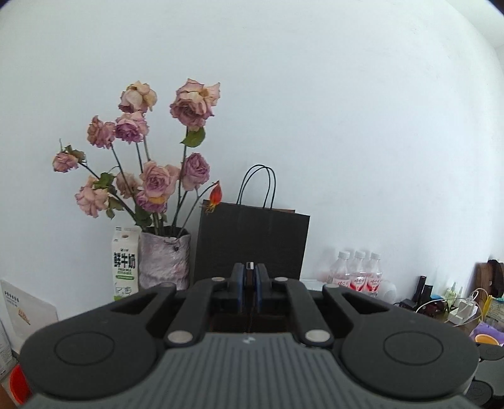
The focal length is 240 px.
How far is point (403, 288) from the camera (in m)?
0.724
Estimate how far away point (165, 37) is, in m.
0.572
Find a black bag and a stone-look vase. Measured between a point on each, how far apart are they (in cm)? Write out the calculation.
Black bag: at (235, 233), depth: about 54.4 cm
Stone-look vase: at (163, 256), depth: about 51.5 cm
Difference across the image: about 17.5 cm
Depth difference = 54.4 - 51.5 = 2.9 cm
Straight-line distance = sqrt(difference across the image^2 + depth difference^2) = sqrt(17.5^2 + 2.9^2) = 17.7 cm
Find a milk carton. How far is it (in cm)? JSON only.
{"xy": [125, 242], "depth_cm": 53.6}
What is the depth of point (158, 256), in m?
0.513
